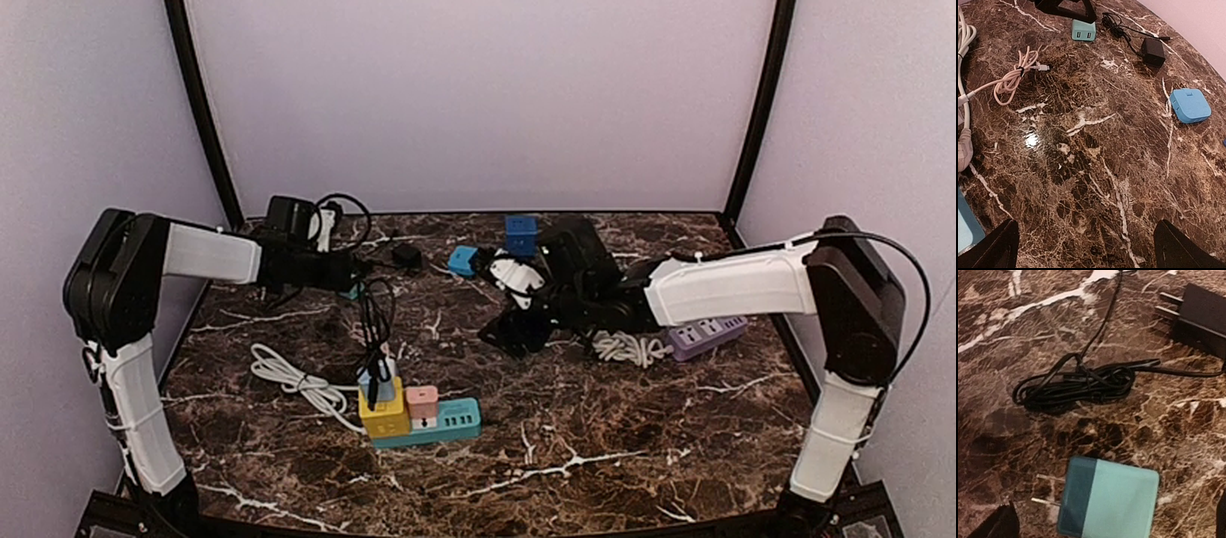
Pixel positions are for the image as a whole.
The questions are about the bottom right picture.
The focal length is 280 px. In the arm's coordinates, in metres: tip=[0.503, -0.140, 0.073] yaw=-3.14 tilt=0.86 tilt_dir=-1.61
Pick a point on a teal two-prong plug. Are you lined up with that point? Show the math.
Teal two-prong plug: at (1107, 501)
Where the gripper would land if lowered vertically: (1100, 513)
Offset right in the picture ≈ 0.003 m
Offset up in the picture ≈ 0.005 m
Picture right, in the arm's axes = (cos(yaw), sin(yaw)) = (cos(-3.14), sin(-3.14)) = (-1.000, -0.002)
Picture up, in the arm's axes = (-sin(yaw), cos(yaw)) = (0.002, -1.000)
Move = offset right · picture right + offset up · picture up = 0.003 · (-1.000, -0.002) + 0.005 · (0.002, -1.000) = (-0.003, -0.005) m
Target = tip + move = (0.503, -0.140) + (-0.003, -0.005) = (0.500, -0.145) m
Distance to move = √((-0.003)² + (-0.005)²) = 0.006 m
Lined up (within 0.02 m)? 0.006 < 0.02, so yes
